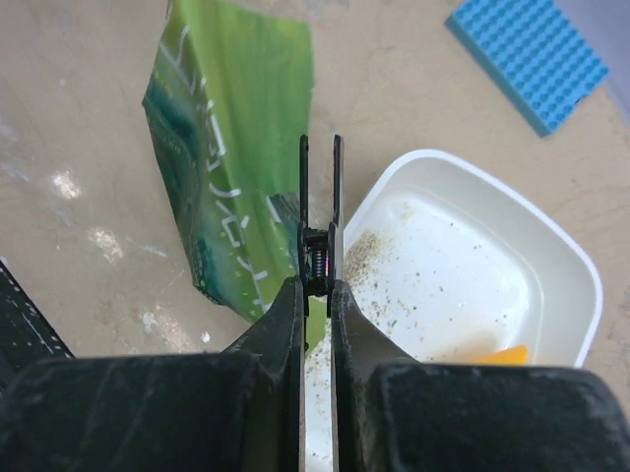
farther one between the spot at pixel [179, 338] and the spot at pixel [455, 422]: the spot at pixel [179, 338]
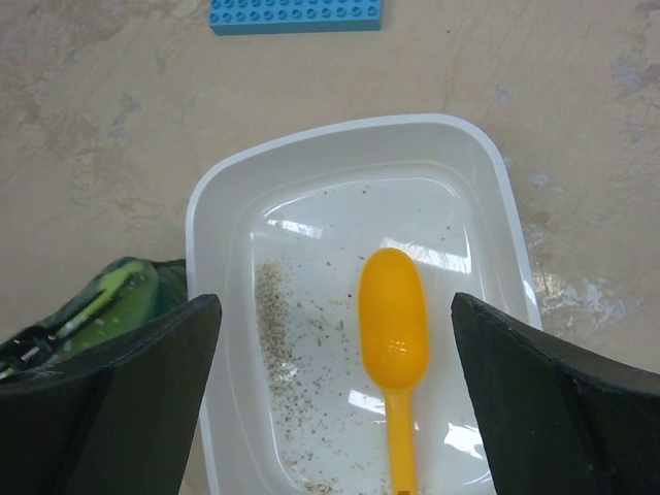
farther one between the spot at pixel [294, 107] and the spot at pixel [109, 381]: the spot at pixel [294, 107]
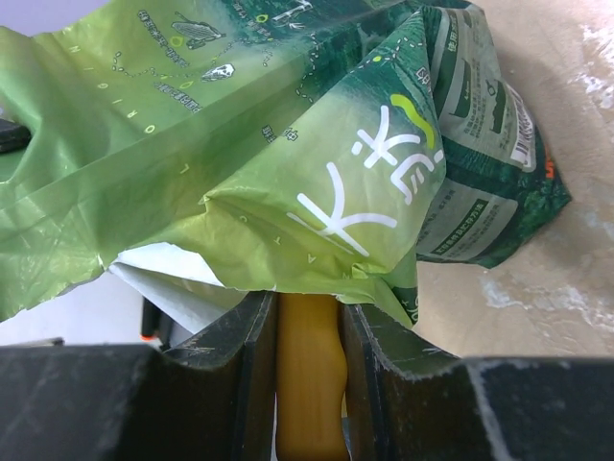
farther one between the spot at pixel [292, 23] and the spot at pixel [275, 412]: the spot at pixel [292, 23]
